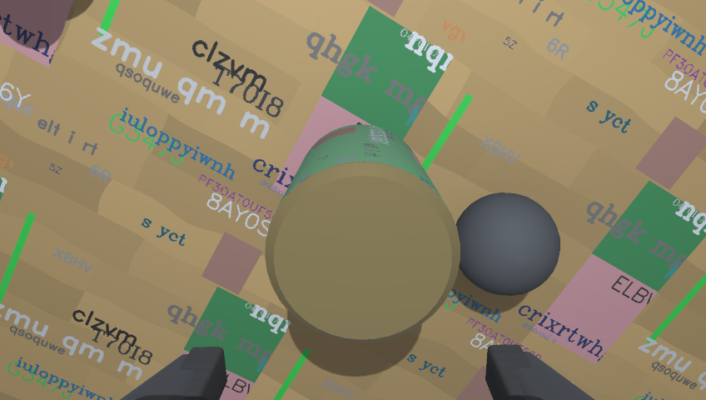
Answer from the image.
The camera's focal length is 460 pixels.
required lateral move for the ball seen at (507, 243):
right
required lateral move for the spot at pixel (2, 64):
left
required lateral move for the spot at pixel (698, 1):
right
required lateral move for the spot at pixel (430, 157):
right
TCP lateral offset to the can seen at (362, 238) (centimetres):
right: 0.2
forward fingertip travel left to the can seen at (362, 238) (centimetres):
7.2
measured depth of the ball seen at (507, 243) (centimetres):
22.7
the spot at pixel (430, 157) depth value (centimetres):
26.9
